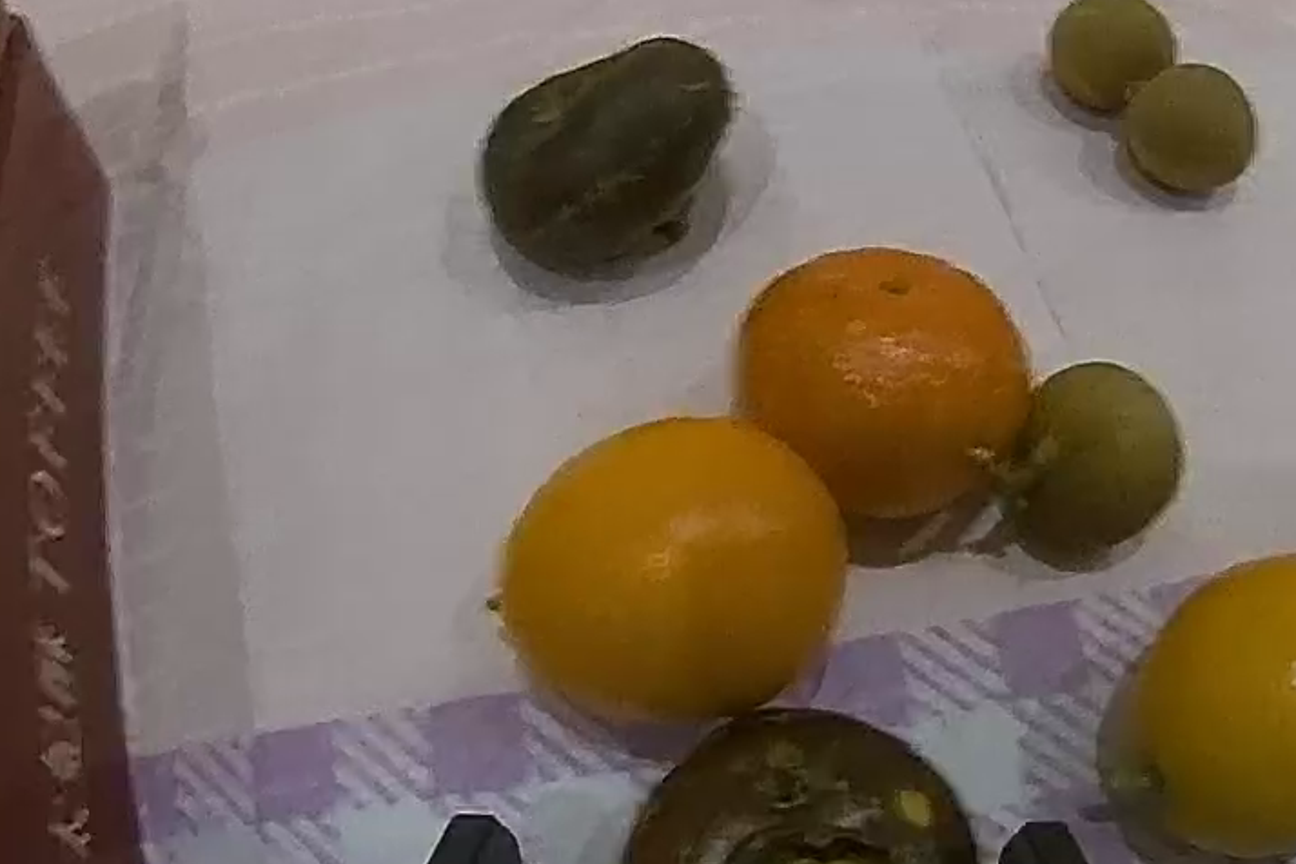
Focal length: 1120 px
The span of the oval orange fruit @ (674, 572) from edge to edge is 0.04m.
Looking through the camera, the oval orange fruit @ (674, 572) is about 0.12m away.
